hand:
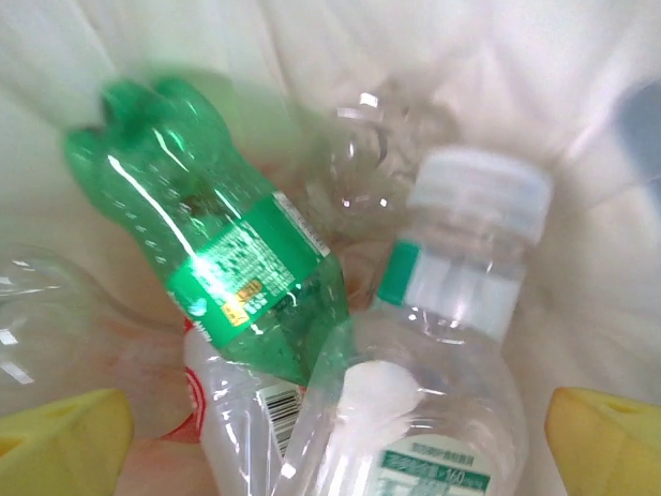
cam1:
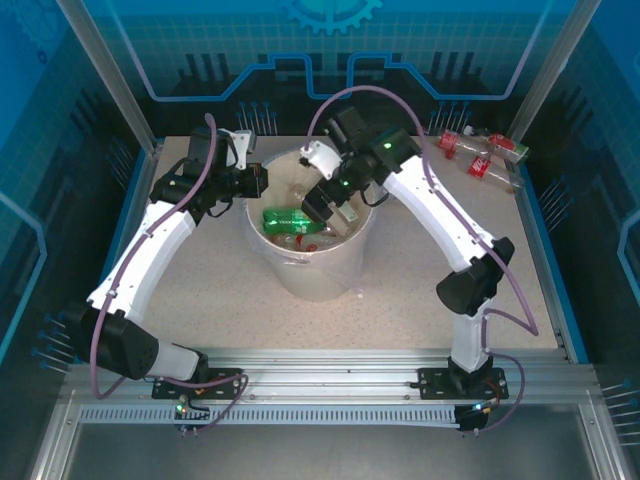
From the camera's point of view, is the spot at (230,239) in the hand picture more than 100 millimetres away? yes
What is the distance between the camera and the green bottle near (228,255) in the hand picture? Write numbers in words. one hundred fifty-two millimetres
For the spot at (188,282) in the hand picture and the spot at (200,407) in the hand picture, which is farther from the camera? the spot at (200,407) in the hand picture
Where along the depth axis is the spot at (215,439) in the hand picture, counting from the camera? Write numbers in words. one hundred eighty-seven millimetres
